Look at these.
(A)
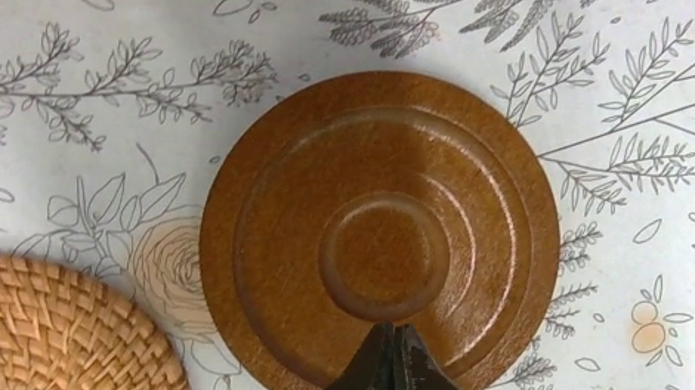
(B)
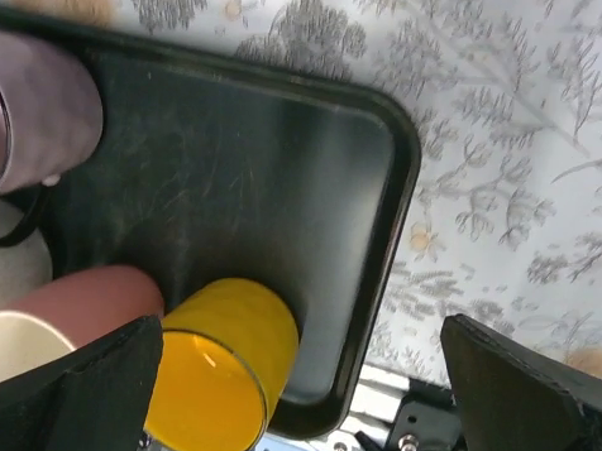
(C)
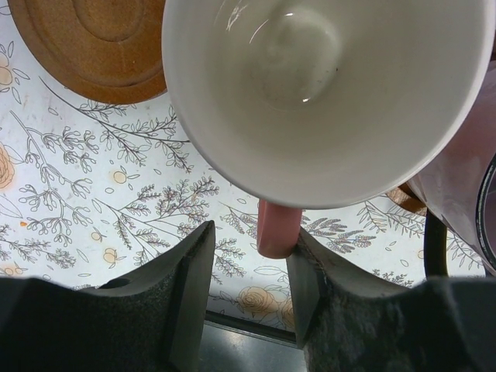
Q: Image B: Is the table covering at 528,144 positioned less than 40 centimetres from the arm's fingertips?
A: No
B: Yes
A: B
